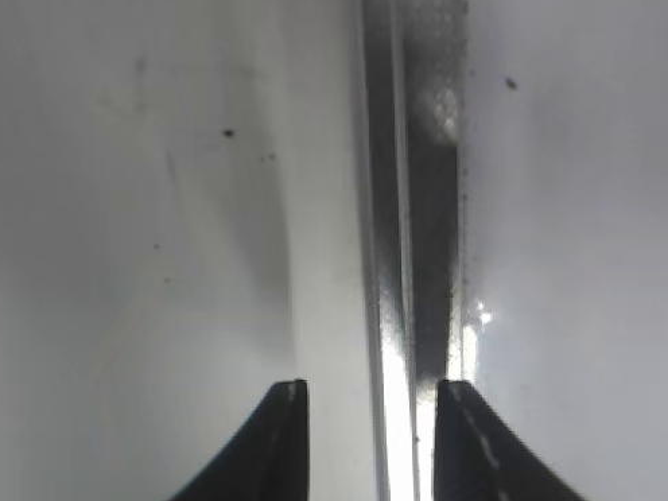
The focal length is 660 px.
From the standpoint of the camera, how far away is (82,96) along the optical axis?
0.117 meters

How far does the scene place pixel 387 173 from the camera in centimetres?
11.9

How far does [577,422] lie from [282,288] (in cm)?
6.8

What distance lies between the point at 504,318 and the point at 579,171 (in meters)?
0.031

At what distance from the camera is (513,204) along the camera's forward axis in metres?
0.121

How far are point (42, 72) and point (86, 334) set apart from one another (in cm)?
5.1

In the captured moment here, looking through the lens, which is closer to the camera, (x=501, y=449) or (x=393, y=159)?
(x=501, y=449)

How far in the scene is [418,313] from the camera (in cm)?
12.9

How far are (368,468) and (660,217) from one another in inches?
3.09

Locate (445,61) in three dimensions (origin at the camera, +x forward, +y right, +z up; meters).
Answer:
(0.112, 0.019, 0.032)

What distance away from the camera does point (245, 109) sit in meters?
0.116

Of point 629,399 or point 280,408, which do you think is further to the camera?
point 629,399

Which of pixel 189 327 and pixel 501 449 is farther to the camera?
pixel 189 327

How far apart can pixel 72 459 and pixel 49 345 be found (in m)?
0.028

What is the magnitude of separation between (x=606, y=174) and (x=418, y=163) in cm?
3.4

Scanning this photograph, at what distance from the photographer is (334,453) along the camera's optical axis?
144mm

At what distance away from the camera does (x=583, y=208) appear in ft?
0.397

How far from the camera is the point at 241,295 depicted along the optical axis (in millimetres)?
130

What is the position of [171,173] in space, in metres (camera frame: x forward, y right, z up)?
(0.121, -0.029, 0.014)

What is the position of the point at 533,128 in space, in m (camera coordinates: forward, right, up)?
(0.116, 0.035, 0.021)

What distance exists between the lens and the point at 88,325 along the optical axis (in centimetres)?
13.3
